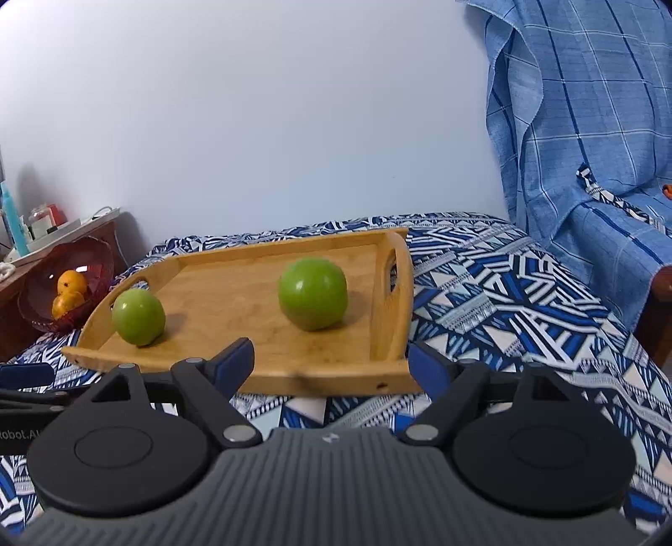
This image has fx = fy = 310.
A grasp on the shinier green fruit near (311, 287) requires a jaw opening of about 5.4 cm.
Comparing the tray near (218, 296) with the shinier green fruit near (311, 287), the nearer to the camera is the shinier green fruit.
